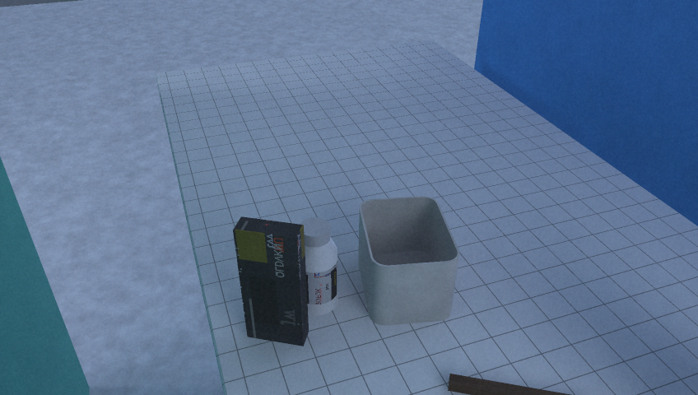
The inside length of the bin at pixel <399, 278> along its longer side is 11 cm.
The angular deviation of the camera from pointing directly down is 56 deg.
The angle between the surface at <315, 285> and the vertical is 0 deg.
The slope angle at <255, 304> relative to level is 90 deg.
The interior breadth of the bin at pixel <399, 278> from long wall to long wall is 8 cm.
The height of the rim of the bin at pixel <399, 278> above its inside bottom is 7 cm.
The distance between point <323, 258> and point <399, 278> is 7 cm.
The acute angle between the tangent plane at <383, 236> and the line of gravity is 0 deg.
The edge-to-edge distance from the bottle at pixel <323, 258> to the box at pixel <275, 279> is 2 cm.
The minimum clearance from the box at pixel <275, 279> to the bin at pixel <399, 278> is 6 cm.
